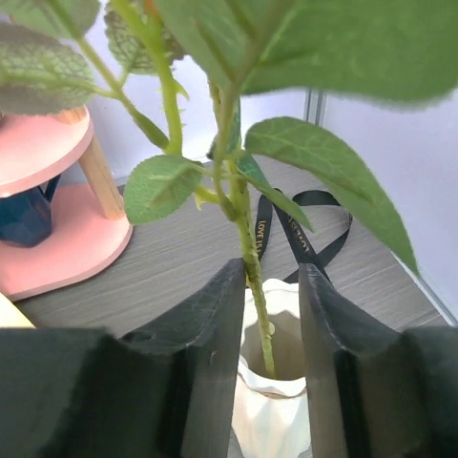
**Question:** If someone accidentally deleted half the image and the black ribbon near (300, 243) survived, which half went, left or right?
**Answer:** left

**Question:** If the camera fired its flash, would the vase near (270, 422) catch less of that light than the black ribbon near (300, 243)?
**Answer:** no

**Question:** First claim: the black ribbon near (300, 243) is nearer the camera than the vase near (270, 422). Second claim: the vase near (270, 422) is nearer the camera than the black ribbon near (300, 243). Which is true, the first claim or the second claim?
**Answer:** the second claim

